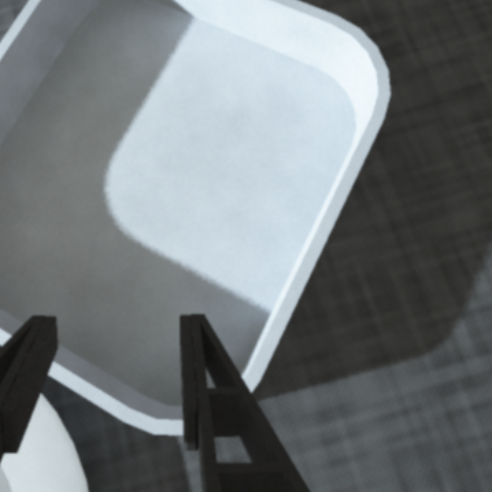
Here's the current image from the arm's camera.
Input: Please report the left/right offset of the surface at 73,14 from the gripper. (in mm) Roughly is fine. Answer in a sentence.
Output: With respect to the gripper tips, the lateral displacement of the surface at 73,14 is 38 mm left.
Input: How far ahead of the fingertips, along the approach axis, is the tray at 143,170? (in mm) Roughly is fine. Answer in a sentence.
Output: Only counting the approach direction, the tray is forward of the fingertip plane by 151 mm.
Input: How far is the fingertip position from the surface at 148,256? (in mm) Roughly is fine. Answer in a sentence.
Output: The surface at 148,256 sits 135 mm from the gripper's fingertips.
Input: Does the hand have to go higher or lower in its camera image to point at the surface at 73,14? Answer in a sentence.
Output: In the wrist camera image, pointing straight at the surface at 73,14 requires the gripper to move up.
